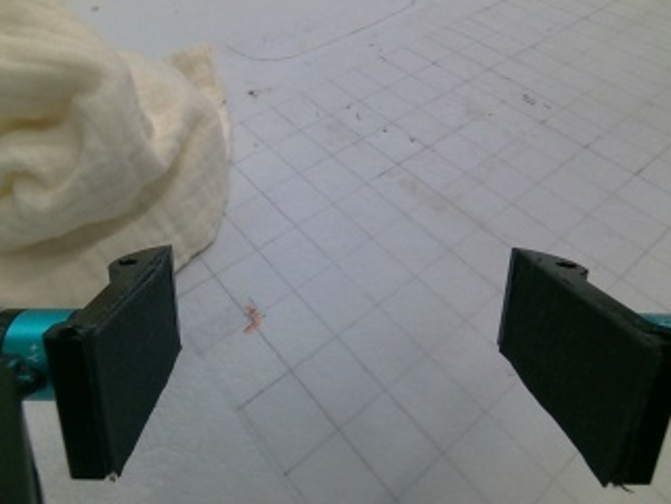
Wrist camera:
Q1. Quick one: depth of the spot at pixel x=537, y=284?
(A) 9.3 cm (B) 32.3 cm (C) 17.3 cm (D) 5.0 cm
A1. (A) 9.3 cm

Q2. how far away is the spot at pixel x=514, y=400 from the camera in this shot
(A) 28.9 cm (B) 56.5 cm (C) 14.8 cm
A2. (C) 14.8 cm

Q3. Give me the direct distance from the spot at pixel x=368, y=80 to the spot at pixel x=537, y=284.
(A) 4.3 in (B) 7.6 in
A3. (B) 7.6 in

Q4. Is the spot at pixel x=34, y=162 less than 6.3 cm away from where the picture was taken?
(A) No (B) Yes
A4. (A) No

